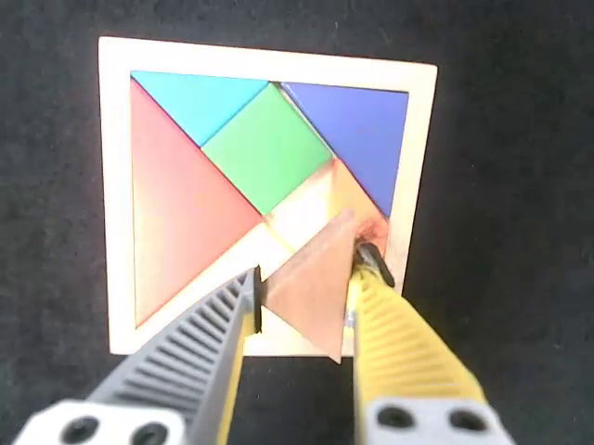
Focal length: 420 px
<question>please estimate depth for the spot at [335, 363]
Answer in centimetres. Tell me briefly.</question>
<answer>18.6 centimetres from the camera.</answer>
<question>More than 30 centimetres between the camera and the spot at [282, 146]?</question>
<answer>no</answer>
<question>Is the spot at [314, 220] more distant from the camera than 37 centimetres?</question>
<answer>no</answer>
<question>So how far away from us is the spot at [570, 412] in this picture in centimetres? Tell me briefly.</question>
<answer>The camera is 20.1 centimetres from the spot at [570, 412].</answer>
<question>Where along the depth axis is the spot at [81, 381], counting from the camera in centimetres? Tell me briefly.</question>
<answer>Somewhere near 17.8 centimetres.</answer>
<question>Work out how far the spot at [472, 226] is from the camera's viewpoint. Answer in centimetres. Tell me briefly.</question>
<answer>17.2 centimetres.</answer>
